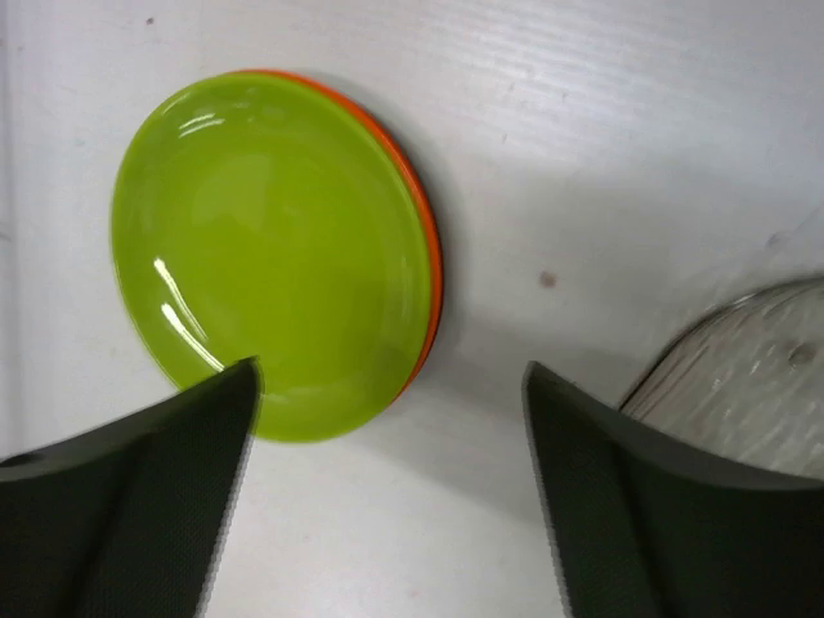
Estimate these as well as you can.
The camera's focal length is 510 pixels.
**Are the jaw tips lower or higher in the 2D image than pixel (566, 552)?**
higher

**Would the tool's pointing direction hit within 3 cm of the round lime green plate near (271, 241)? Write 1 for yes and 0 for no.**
0

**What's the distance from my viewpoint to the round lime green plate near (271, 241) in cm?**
21.5

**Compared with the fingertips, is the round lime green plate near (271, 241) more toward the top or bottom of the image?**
top

